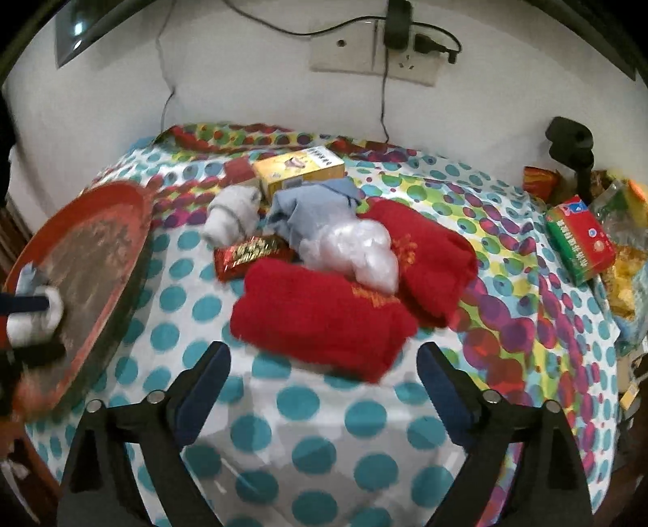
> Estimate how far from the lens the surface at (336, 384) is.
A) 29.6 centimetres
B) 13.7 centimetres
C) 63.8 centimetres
B) 13.7 centimetres
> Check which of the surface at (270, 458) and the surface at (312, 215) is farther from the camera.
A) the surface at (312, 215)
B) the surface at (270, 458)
A) the surface at (312, 215)
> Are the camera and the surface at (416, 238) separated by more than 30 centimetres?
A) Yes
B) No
B) No
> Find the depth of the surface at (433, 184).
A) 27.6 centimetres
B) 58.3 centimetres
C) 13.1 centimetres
A) 27.6 centimetres
